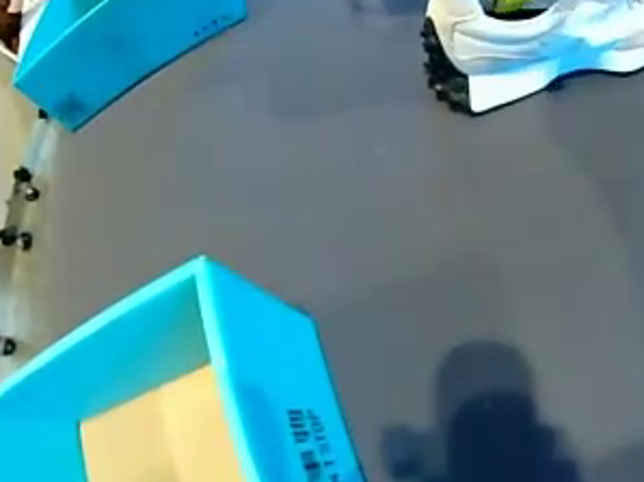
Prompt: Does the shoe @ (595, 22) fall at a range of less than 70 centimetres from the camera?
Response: yes

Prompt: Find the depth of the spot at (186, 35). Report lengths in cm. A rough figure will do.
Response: 54 centimetres

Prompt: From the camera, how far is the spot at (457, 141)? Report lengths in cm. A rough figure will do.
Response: 37 centimetres

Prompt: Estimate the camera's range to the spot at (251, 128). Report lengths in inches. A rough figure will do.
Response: 18 inches

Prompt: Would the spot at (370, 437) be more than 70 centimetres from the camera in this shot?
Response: no

